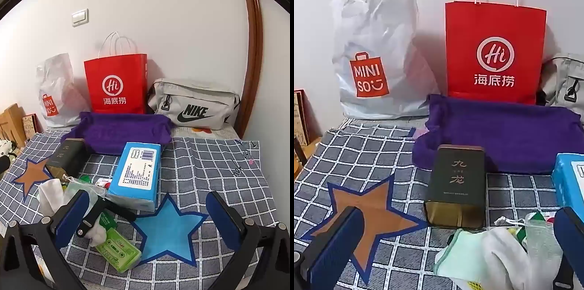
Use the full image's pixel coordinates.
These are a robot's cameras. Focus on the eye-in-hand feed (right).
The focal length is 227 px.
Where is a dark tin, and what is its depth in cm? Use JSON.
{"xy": [458, 187], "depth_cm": 29.8}
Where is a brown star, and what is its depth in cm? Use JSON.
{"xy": [375, 215], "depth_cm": 32.3}
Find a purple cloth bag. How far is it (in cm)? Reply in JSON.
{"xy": [500, 134], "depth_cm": 49.6}
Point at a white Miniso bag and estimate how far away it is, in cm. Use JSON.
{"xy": [375, 54], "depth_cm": 41.1}
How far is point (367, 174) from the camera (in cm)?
39.8
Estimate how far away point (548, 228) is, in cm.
23.4
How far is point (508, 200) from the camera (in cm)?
35.8
